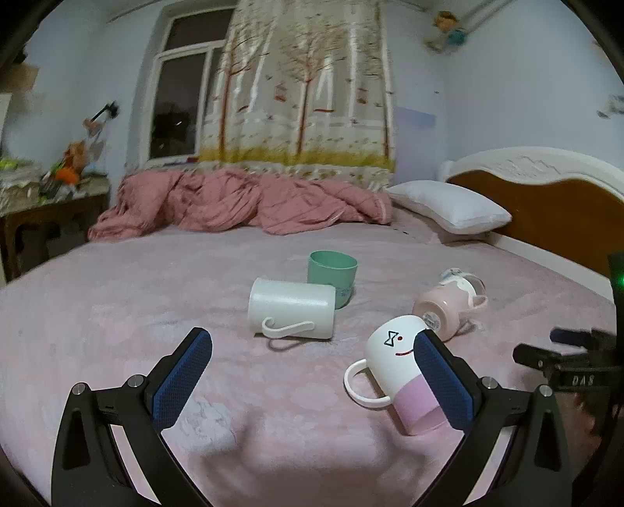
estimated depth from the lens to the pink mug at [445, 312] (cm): 29.4
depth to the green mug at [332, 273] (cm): 40.3
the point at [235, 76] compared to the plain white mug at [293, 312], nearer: plain white mug at [293, 312]
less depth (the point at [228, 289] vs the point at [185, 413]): point at [185, 413]
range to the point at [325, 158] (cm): 131.6
